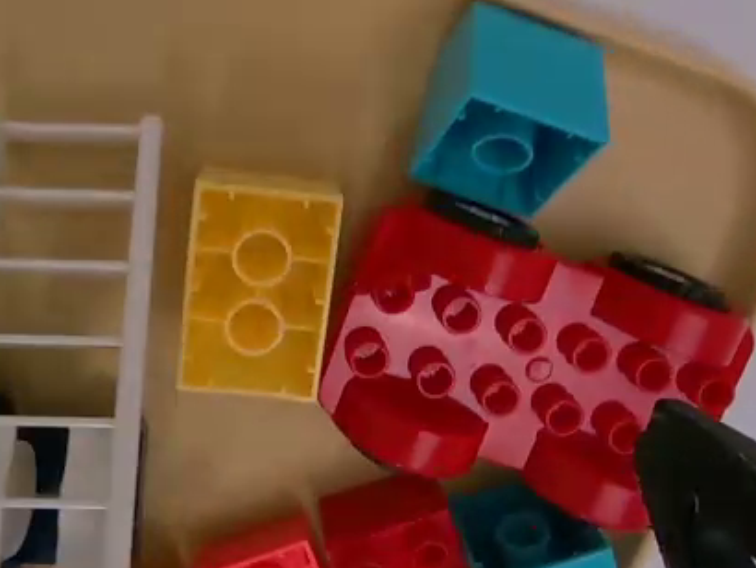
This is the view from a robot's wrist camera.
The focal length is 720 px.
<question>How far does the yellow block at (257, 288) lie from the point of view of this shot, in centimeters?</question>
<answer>16.4 centimeters</answer>
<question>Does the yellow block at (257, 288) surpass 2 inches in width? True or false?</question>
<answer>False</answer>
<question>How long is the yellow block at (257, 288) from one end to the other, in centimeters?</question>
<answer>5.0 centimeters</answer>
